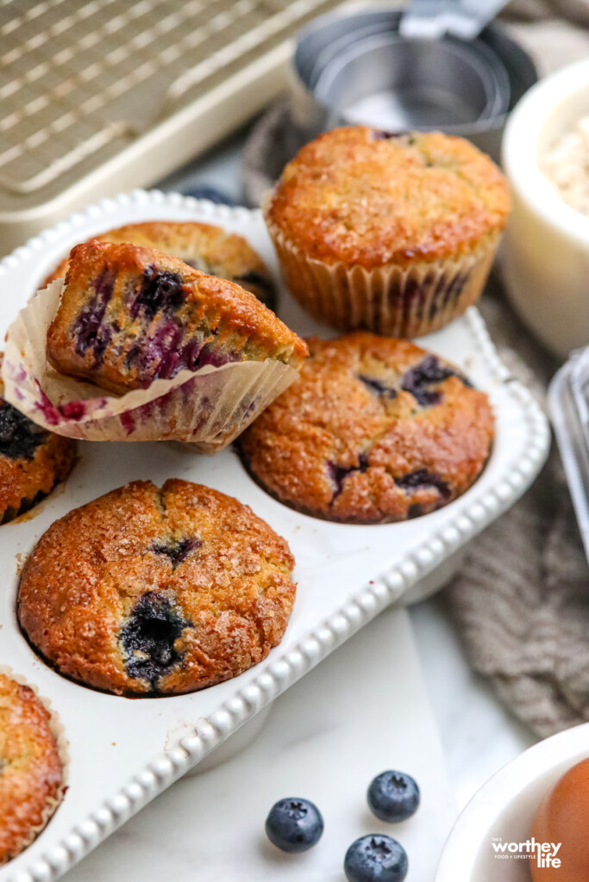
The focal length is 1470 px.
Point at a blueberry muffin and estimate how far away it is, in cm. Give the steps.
Location: (158, 591)
Edge pixels: (17, 607), (288, 578)
Size in the image = sqrt((288 - 17)^2 + (607 - 578)^2) = 273 px
Actual size ≈ 7.2 cm
Depth = focal length * actual size / size in the image = 1470 * 7.2 / 273 = 38.8 cm
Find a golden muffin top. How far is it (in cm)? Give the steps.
Location: (388, 196)
Edge pixels: (269, 200), (508, 195)
Size in the image = sqrt((508 - 269)^2 + (200 - 195)^2) = 239 px
Actual size ≈ 7.3 cm
Depth = focal length * actual size / size in the image = 1470 * 7.3 / 239 = 44.9 cm
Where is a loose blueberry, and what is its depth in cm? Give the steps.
Location: (294, 824)
Edge pixels: (266, 827), (322, 822)
Size in the image = sqrt((322 - 266)^2 + (827 - 822)^2) = 56 px
Actual size ≈ 1.6 cm
Depth = focal length * actual size / size in the image = 1470 * 1.6 / 56 = 42.0 cm
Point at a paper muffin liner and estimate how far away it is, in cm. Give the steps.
Location: (385, 289)
Edge pixels: (288, 286), (480, 291)
Size in the image = sqrt((480 - 288)^2 + (291 - 286)^2) = 192 px
Actual size ≈ 5.9 cm
Depth = focal length * actual size / size in the image = 1470 * 5.9 / 192 = 45.2 cm
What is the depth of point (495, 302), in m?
0.538
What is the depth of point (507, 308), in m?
0.541
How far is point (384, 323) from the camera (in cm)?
45.7
